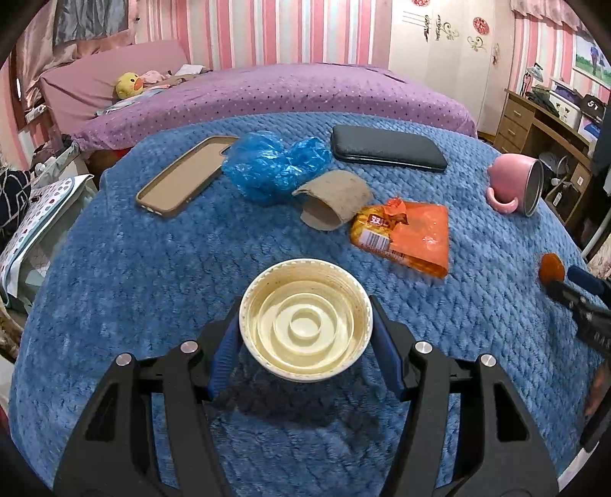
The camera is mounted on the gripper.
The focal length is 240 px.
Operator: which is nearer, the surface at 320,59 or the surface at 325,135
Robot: The surface at 325,135.
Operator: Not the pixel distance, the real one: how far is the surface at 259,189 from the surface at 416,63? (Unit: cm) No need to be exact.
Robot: 242 centimeters.
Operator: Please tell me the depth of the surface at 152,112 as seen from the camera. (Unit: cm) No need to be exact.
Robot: 77 centimeters.
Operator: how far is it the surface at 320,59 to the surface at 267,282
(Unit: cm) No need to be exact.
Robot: 289 centimeters.
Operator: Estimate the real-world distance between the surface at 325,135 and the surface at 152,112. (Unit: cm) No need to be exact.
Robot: 95 centimeters.
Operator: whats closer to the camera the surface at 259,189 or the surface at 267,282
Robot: The surface at 267,282.
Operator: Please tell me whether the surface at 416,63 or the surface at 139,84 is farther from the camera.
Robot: The surface at 416,63.
